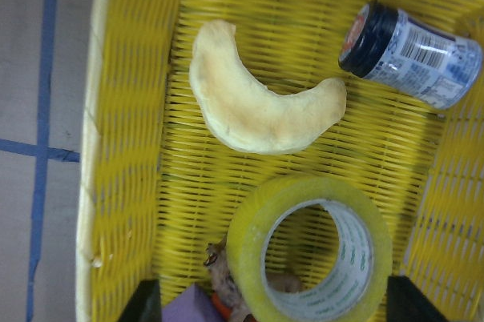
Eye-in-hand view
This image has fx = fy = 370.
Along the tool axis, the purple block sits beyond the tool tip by 4.2 in.
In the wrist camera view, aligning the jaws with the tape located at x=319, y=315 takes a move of 1.5 in right and 2.4 in down.
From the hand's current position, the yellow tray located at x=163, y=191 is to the left.
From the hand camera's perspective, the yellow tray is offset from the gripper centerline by 0.5 in up.
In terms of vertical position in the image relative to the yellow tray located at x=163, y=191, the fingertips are further down.
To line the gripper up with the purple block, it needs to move 2.0 in left.
